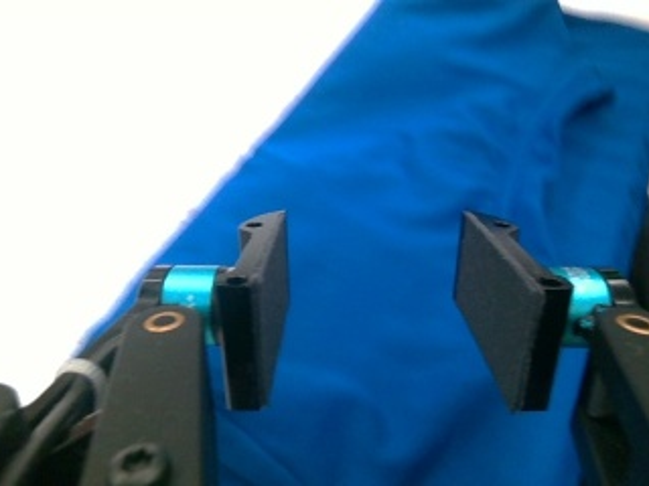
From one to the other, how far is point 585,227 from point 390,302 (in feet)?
0.333

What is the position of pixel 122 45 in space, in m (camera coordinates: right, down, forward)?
(-0.137, -0.135, 0.301)

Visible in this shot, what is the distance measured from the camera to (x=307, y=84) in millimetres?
252

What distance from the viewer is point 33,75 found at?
28.9 centimetres

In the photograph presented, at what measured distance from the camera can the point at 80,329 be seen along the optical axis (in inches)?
6.93

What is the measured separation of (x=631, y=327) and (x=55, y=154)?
0.266 m

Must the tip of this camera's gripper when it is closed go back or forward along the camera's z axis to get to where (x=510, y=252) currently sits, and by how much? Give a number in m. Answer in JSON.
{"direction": "back", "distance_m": 0.023}

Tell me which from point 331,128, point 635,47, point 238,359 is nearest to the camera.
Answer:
point 238,359

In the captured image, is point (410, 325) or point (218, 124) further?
point (218, 124)

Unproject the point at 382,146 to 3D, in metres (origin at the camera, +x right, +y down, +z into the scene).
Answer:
(0.029, -0.048, 0.219)

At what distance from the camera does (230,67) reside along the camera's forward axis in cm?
27.4

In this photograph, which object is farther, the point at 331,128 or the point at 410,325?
the point at 331,128

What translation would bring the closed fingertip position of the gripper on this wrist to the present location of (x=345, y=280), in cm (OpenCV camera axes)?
(-0.4, 1.3, 6.9)

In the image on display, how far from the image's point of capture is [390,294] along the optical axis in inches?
6.99

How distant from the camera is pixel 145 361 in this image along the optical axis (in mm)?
63

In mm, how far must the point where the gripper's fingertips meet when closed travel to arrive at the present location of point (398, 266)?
75

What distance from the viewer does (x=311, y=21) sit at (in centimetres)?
29.8

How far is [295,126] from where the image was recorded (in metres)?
0.233

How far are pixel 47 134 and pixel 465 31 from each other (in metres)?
0.249

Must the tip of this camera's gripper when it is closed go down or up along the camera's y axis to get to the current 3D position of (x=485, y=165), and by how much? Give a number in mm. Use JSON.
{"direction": "up", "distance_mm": 40}

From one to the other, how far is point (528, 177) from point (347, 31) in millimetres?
153

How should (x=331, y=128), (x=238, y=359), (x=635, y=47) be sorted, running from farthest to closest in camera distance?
(x=635, y=47) → (x=331, y=128) → (x=238, y=359)

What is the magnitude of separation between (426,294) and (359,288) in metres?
0.027

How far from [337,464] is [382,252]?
84 mm

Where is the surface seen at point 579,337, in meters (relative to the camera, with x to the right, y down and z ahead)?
(0.047, 0.017, 0.080)

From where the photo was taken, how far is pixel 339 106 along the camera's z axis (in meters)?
0.237

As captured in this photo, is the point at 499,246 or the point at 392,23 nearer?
the point at 499,246
